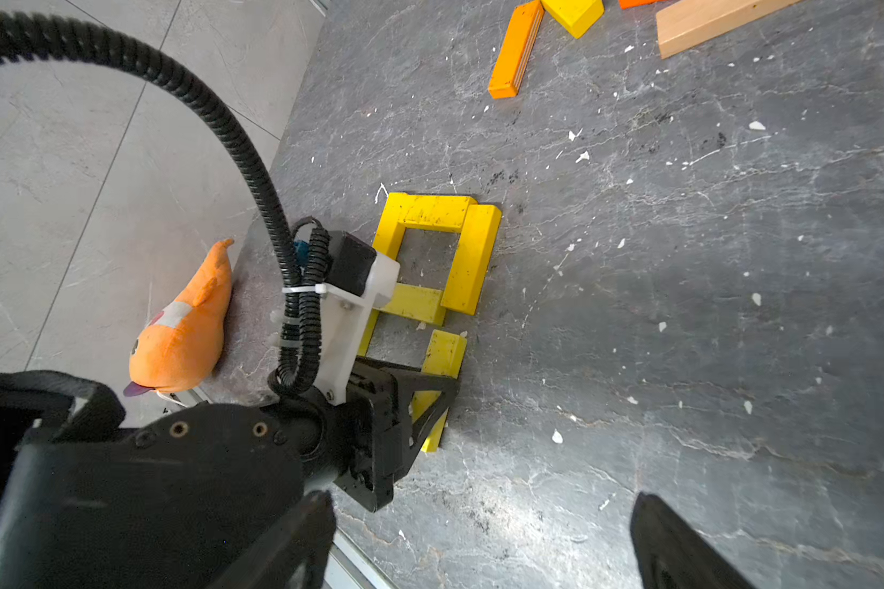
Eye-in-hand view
For the orange block at pixel (507, 76) versus the yellow building block at pixel (479, 232), the item nearer the tool tip is the yellow building block.
